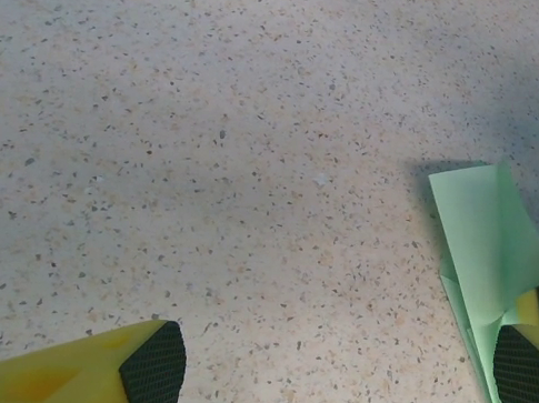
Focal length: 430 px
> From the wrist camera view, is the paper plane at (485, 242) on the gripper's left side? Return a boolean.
false
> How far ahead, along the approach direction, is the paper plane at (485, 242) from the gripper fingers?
approximately 18.1cm
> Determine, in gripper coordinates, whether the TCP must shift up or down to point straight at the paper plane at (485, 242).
down
